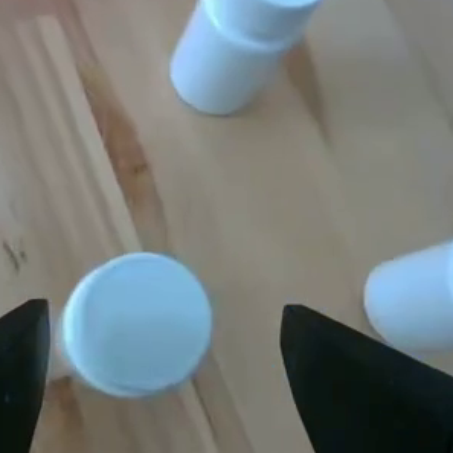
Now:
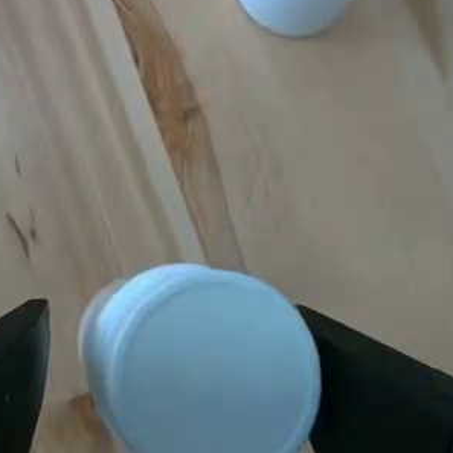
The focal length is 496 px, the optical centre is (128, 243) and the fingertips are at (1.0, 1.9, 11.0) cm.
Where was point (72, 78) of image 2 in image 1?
[53, 143]
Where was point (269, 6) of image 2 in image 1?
[196, 93]
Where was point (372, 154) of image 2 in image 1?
[278, 199]
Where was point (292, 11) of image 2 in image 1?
[213, 96]
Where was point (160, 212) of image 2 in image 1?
[119, 241]
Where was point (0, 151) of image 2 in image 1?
out of view
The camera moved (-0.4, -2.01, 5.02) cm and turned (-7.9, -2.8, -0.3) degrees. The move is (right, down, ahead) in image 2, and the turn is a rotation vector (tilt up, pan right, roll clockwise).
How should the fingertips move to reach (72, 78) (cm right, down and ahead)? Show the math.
Same point in image 1: (53, 143)
Lens distortion: small
Corrected for the turn = (53, 143) rotated by (7.9, 2.8, 0.3) degrees = (76, 70)
Parallax in y = 70 - 78 = -8 px, too small to triangulate
Depth ≈ 16.0 cm
Right of the camera = (x - centre x) × depth / focal length = (72 - 128) × 16.0 / 496 = -1.8 cm
Down from the camera = (y - centre y) × depth / focal length = (78 - 243) × 16.0 / 496 = -5.3 cm
From the fingertips = (right, down, depth) - fingertips = (-1.8, -5.3, 16.0) - (1.0, 1.9, 11.0) = (-2.8, -7.2, 5.0) cm
Between the fingers? no
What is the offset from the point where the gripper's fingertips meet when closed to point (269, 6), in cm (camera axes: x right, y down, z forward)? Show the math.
Same point in image 1: (196, 93)
Lens distortion: small
Corrected for the turn = (196, 93) rotated by (7.9, 2.8, 0.3) degrees = (226, 13)
Parallax in x = 226 - 269 = -43 px
Pixels from centre = 226 - 128 = 98 px
Depth = (focal length × move right - pixels from centre × move ahead) / parallax = (496 × (-0.4) - 98 × 5.02) / (-43) = (-198.4 - 491.96) / (-43) = -690.36 / (-43) = 16.1 cm
Right of the camera = (x - centre x) × depth / focal length = (269 - 128) × 16.1 / 496 = 4.6 cm
Down from the camera = (y - centre y) × depth / focal length = (6 - 243) × 16.1 / 496 = -7.7 cm
From the fingertips = (right, down, depth) - fingertips = (4.6, -7.7, 16.1) - (1.0, 1.9, 11.0) = (3.6, -9.6, 5.1) cm
Between the fingers? no
